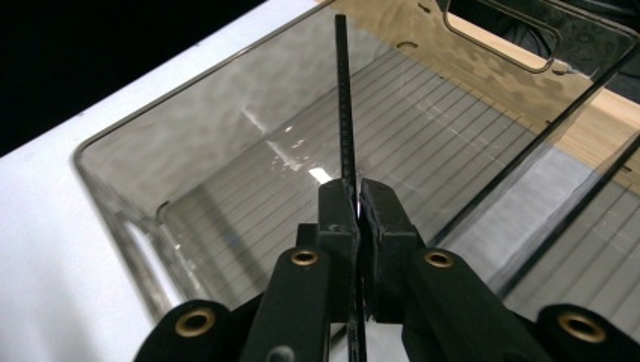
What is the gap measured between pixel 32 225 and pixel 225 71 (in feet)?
0.633

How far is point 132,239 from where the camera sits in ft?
0.517

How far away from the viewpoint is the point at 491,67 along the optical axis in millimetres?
244

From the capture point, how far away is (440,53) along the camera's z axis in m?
0.271

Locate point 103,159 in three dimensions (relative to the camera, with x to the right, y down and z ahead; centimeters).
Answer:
(-11.9, -1.2, 17.9)

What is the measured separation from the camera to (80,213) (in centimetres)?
24.5

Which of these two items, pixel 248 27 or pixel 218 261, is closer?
pixel 218 261

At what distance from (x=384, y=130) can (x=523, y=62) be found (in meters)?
0.103

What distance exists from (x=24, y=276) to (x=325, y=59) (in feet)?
0.858

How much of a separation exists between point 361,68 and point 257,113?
103 mm

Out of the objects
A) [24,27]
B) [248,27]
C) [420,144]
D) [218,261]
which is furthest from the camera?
[24,27]

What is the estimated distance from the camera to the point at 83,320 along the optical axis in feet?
0.673

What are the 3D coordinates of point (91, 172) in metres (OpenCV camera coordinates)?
(-0.118, -0.004, 0.168)

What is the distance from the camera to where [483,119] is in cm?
24.2

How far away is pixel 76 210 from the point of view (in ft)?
0.810

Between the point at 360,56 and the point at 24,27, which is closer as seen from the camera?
the point at 360,56

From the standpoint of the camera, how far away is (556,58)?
0.202 metres

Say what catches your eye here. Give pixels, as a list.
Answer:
- thin black chopstick (343, 98)
